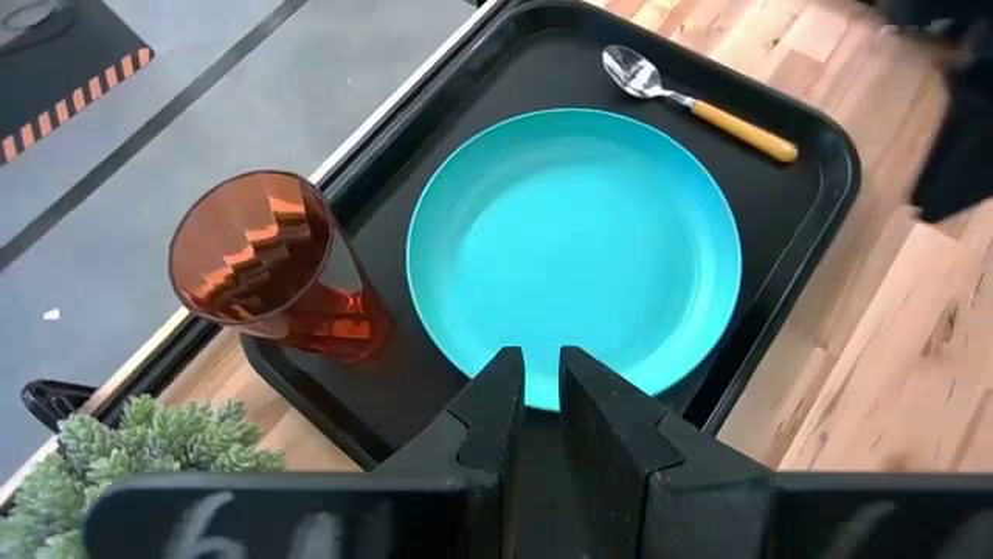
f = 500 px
How far forward of the tool tip is the orange-handled spoon seen at (x=700, y=106), along the tool axis? (in inches) Round it. Number only.
15
Looking at the image, how far left or right of the fingertips is the orange-handled spoon seen at (x=700, y=106)? (in inches) Round it.
7 right
